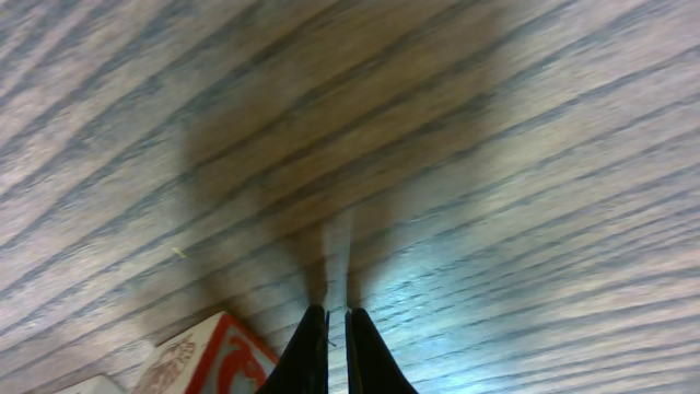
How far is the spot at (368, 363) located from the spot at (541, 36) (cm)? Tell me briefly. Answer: Straight line: 7.1 cm.
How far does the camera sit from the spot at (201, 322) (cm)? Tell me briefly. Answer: Somewhere near 10.3 cm.
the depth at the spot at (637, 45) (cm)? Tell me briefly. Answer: About 7.0 cm from the camera.
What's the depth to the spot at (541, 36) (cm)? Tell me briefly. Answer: Depth: 7.0 cm.
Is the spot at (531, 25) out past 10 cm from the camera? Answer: No
